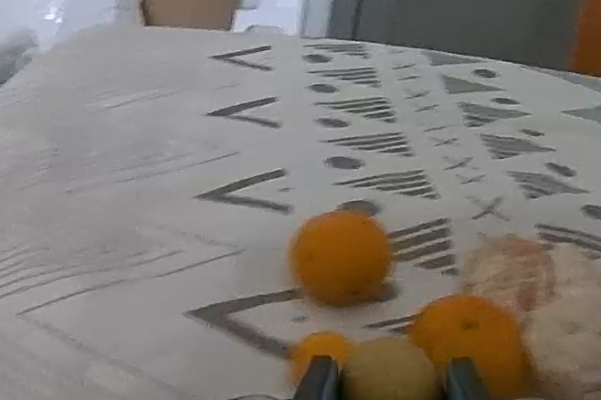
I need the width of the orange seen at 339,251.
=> roughly 38mm
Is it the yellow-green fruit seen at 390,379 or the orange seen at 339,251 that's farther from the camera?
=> The orange, I'd say.
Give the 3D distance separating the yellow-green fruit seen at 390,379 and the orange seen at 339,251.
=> Around 112mm, point to point.
